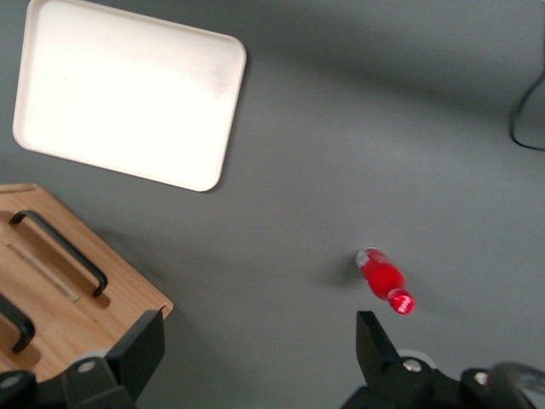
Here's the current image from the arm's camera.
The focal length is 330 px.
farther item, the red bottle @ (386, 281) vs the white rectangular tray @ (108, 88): the white rectangular tray
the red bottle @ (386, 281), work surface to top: 7.3 in
